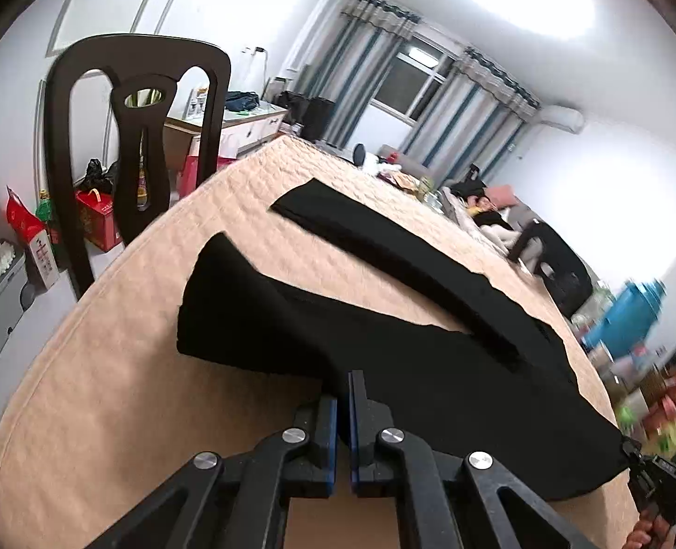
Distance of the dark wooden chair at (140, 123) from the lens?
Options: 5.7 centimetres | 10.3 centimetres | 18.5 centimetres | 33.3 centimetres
33.3 centimetres
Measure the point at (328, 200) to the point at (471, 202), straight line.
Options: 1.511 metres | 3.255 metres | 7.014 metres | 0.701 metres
3.255 metres
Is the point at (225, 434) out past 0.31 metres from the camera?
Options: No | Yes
No
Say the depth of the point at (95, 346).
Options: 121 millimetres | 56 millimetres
121 millimetres
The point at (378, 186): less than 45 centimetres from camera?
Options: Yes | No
No
